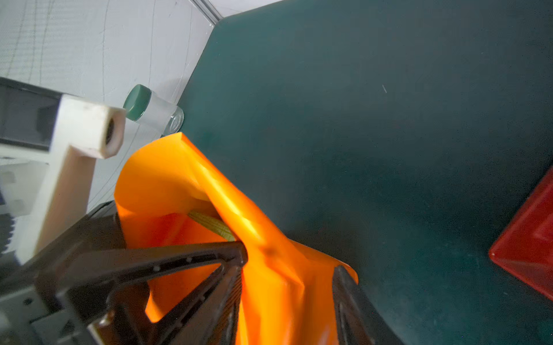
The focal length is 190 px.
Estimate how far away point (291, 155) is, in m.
0.300
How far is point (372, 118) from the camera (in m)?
0.250
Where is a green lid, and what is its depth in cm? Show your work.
Position in the image: (137, 101)
Edges: (128, 118), (145, 86)
Size in pixels = √((145 - 128)² + (118 - 86)²) = 36 px
Real size ≈ 8.0 cm
Depth = focal length · real size / size in pixels = 190 · 8.0 / 36 = 42.2 cm
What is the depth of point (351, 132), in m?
0.259
